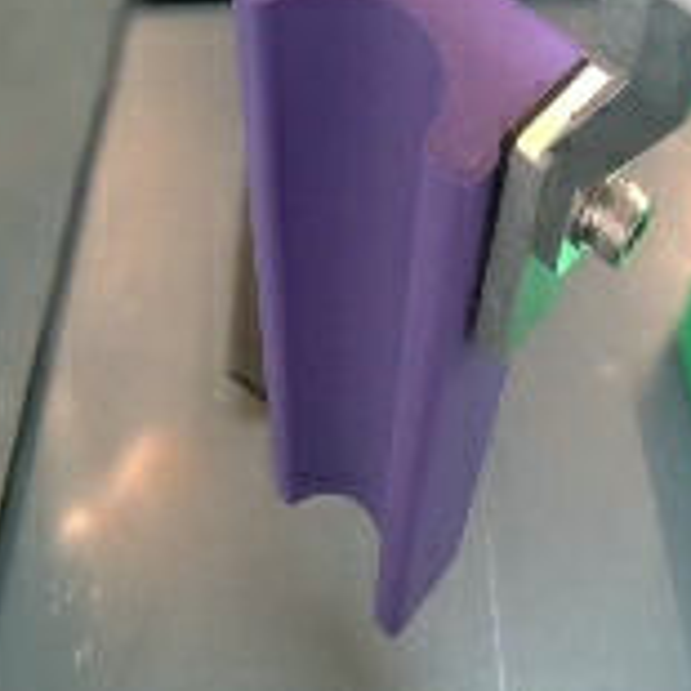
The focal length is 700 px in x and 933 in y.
> Who is nearer to the camera, the spot at (x=407, y=648) or the spot at (x=492, y=95)?
A. the spot at (x=407, y=648) B. the spot at (x=492, y=95)
B
> In the actual world, the spot at (x=149, y=118) is how far from the spot at (x=318, y=336)?
A. 666 millimetres B. 343 millimetres
B
> How far is the spot at (x=684, y=653) from me, looking through this camera?
A. 177 millimetres B. 321 millimetres C. 1051 millimetres D. 581 millimetres
B
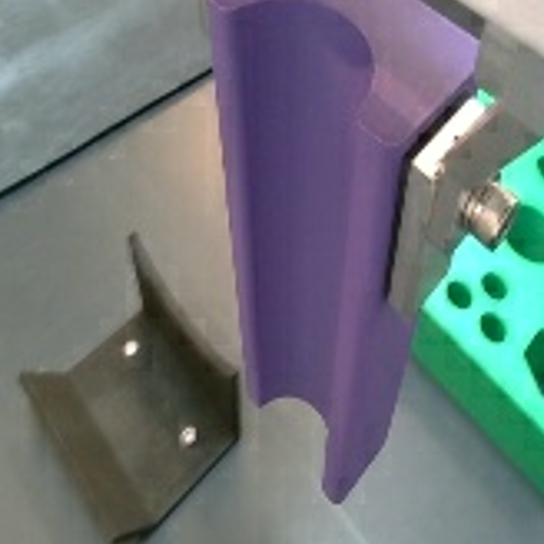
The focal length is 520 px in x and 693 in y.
> Who is nearer to the camera, the spot at (x=104, y=34) or the spot at (x=492, y=436)?
A. the spot at (x=492, y=436) B. the spot at (x=104, y=34)
A
> In the actual world, the spot at (x=469, y=422) is how far from the spot at (x=164, y=349)?
A. 248 millimetres B. 430 millimetres C. 143 millimetres D. 745 millimetres
A
> How far is the spot at (x=456, y=369) from me, looking through this camera?
A. 226 millimetres B. 394 millimetres
B
